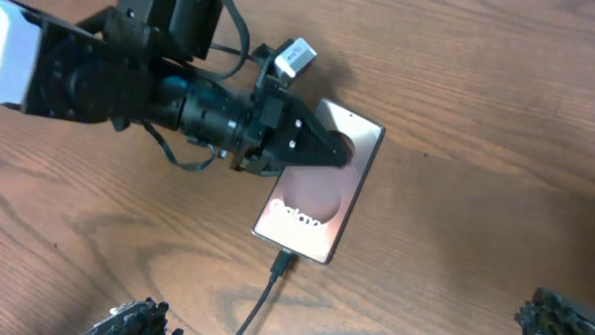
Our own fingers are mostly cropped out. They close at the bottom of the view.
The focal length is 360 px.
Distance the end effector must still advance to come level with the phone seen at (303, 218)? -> 24.5 cm more.
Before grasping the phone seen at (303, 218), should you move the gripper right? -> no
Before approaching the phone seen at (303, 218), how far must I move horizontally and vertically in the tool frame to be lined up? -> The gripper should go 3.4 cm to the left and 9.5 cm down.
